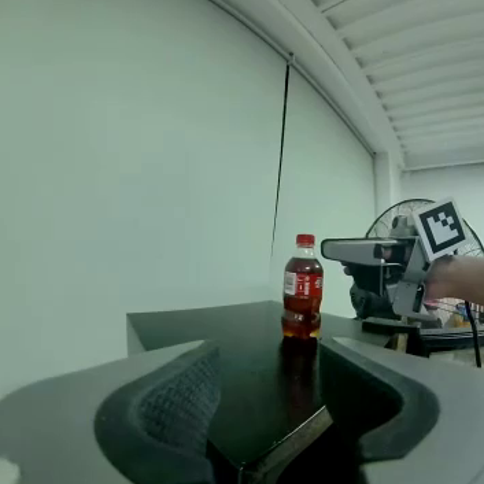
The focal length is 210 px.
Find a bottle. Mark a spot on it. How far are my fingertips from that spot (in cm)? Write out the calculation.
Where the fingertips would meet: at (287, 333), depth ≈ 11.0 cm
Bottle: at (300, 288), depth ≈ 28.6 cm
Forward = object depth − fingertip depth = 28.6 − 11.0 = 17.6 cm
Right of the fingertips ≈ 3.1 cm
Down from the fingertips ≈ 1.7 cm
Distance = √(forward² + right² + down²) = √(17.6² + 3.1² + 1.7²) = 18.0 cm
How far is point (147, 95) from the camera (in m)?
0.606
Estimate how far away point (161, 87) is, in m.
0.637
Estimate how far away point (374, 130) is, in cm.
201.5
